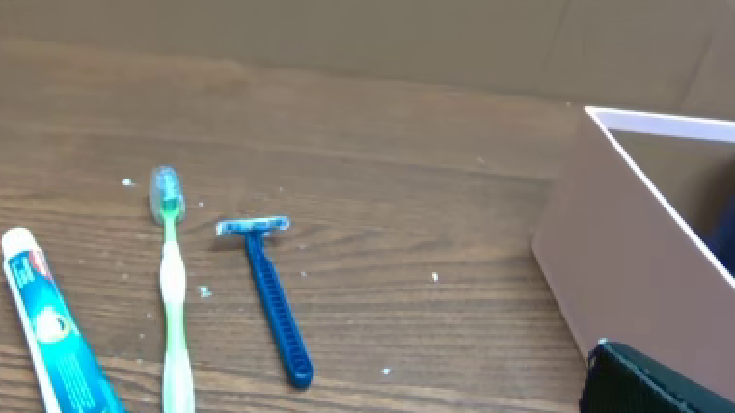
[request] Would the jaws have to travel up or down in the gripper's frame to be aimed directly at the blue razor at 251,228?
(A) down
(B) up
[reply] (A)
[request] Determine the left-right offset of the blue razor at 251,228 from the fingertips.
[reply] left: 0.7 inches
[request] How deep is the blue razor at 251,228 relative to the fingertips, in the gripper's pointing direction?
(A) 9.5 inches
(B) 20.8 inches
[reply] (A)
